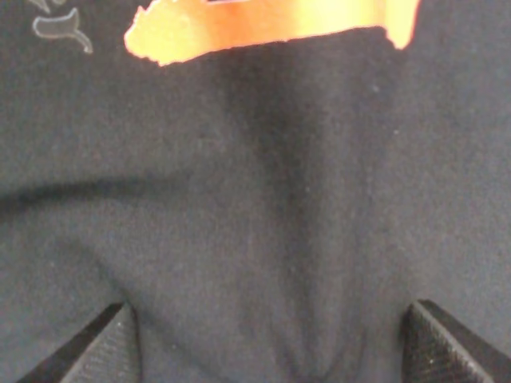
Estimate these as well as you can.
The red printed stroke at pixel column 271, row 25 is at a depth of 9.7 cm.
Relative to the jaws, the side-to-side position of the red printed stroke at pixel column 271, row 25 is 0.1 cm to the left.
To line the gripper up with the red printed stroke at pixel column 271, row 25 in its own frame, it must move 6.8 cm up.
